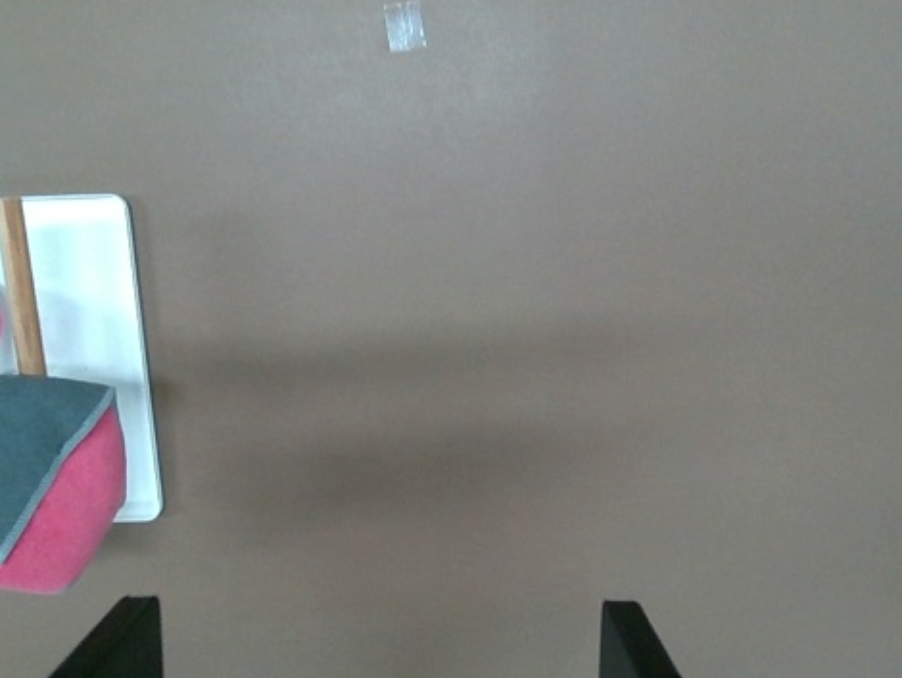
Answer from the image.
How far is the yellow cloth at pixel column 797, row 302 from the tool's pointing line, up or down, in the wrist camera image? no yellow cloth in this image
